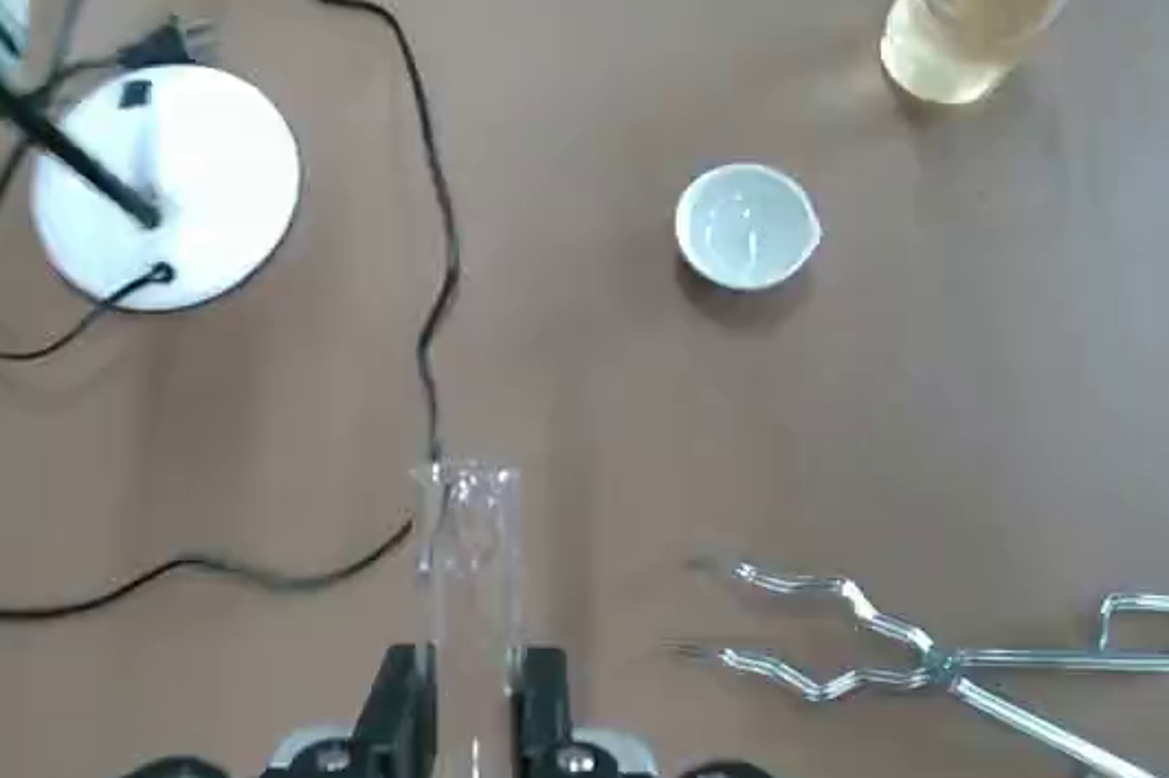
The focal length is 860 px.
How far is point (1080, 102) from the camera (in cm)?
44.9
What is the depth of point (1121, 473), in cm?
39.8
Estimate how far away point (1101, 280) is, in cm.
42.3
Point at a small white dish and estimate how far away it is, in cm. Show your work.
Location: (748, 225)
Edges: (698, 179), (793, 273)
Apparent size = √((793 - 698)² + (273 - 179)²) = 134 px
True size ≈ 6.6 cm
Depth = focal length · true size / apparent size = 860 · 6.6 / 134 = 42.4 cm
